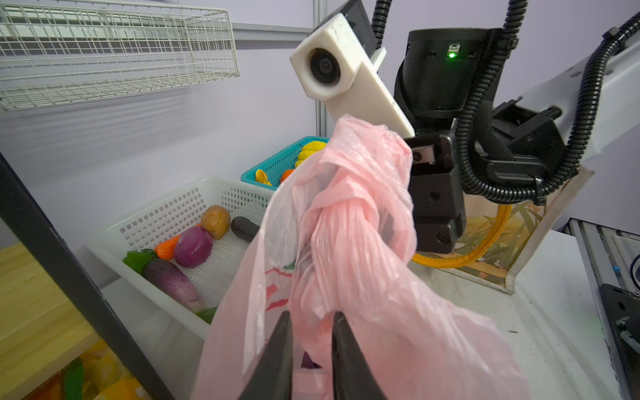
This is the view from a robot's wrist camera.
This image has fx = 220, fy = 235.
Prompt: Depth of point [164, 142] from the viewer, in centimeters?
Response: ~46.7 cm

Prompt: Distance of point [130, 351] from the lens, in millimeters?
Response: ~196 mm

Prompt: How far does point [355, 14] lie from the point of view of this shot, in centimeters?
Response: ~11.9 cm

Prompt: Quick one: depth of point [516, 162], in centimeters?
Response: ~16.3 cm

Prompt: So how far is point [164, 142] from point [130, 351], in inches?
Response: ~15.2 in

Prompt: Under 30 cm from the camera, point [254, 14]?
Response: nope

